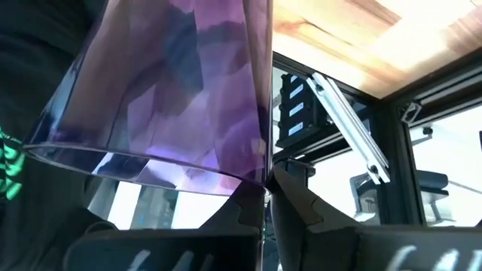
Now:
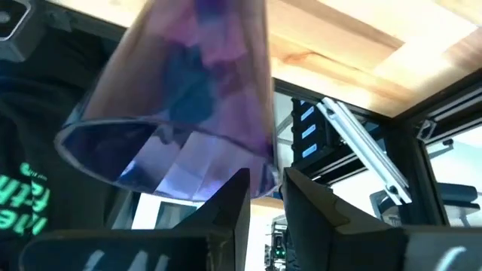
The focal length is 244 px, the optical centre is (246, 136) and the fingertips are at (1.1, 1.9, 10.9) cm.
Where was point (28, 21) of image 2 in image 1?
out of view
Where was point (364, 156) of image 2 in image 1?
[350, 136]
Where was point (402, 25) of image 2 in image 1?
out of view
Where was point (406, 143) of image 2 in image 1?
[390, 125]
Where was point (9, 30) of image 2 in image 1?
out of view
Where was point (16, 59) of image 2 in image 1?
out of view
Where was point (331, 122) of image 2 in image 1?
[320, 99]
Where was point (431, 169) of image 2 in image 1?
[411, 152]
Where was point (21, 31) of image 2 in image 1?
out of view
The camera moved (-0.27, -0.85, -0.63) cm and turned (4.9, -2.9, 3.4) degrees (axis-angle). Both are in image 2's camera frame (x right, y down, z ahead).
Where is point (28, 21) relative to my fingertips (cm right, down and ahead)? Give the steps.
Same point in image 1: out of view, so can't triangulate
Depth ≈ 19.8 cm
Right of the camera ≈ -18.0 cm
Down from the camera ≈ -9.5 cm
From the fingertips = (right, down, depth) − fingertips = (-18.0, -9.5, 19.8) − (1.1, 1.9, 10.9) = (-19.1, -11.4, 8.9) cm
Between the fingers? no
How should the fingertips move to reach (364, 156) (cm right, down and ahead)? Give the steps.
Same point in image 1: (350, 136)
Lens distortion: small
Without the rotation = (350, 136) rotated by (-4.9, 2.9, -3.4) degrees = (366, 150)
Parallax in y = 150 − 156 = -6 px, too small to triangulate
Depth ≈ 29.0 cm
Right of the camera ≈ 14.2 cm
Down from the camera ≈ 2.4 cm
From the fingertips = (right, down, depth) − fingertips = (14.2, 2.4, 29.0) − (1.1, 1.9, 10.9) = (13.1, 0.5, 18.1) cm
Between the fingers? no
